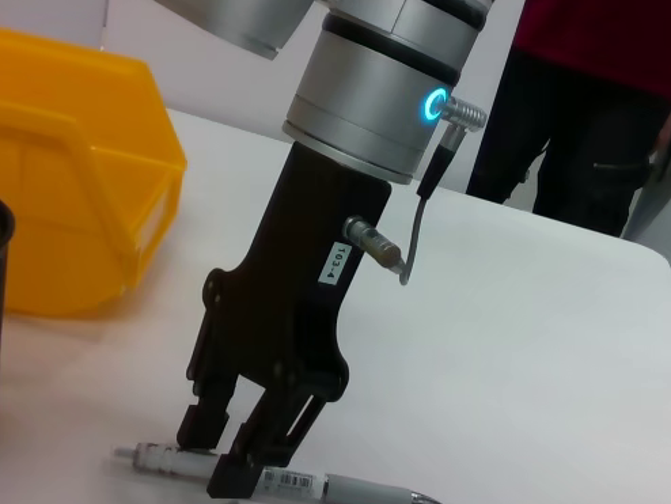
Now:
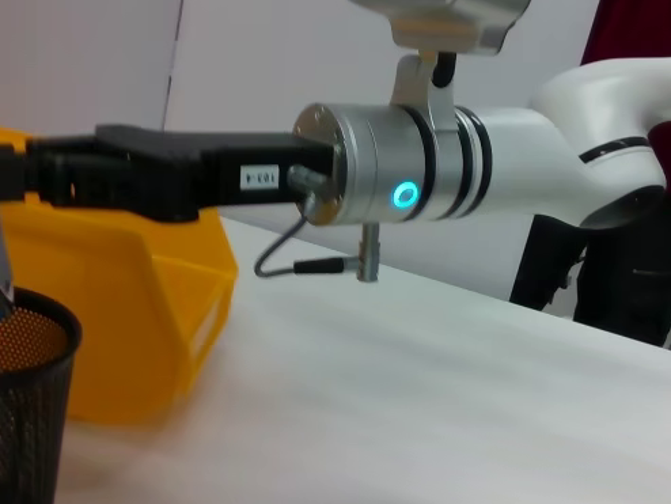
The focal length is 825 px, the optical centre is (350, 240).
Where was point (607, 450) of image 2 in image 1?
[555, 336]
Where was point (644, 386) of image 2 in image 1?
[594, 274]
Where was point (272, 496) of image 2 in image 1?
hidden
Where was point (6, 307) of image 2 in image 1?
out of view
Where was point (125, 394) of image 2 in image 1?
[70, 288]
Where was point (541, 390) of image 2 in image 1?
[493, 280]
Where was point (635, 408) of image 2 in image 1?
[583, 295]
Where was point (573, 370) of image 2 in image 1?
[526, 260]
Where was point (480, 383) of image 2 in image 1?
[433, 274]
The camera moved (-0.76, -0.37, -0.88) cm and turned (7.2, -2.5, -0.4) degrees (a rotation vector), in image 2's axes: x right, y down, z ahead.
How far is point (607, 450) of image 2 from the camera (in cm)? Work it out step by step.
Same point in image 1: (555, 336)
Lens distortion: small
With the camera's turn undone = (555, 336) rotated by (-7.2, 2.5, 0.4) degrees = (598, 447)
Parallax in x = 598 − 607 = -9 px, too small to triangulate
Estimated depth ≈ 57.1 cm
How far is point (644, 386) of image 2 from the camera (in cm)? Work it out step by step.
Same point in image 1: (594, 274)
Lens distortion: small
With the camera's turn undone = (594, 274) rotated by (-7.2, 2.5, 0.4) degrees = (637, 382)
Parallax in x = 637 − 644 = -7 px, too small to triangulate
Estimated depth ≈ 69.6 cm
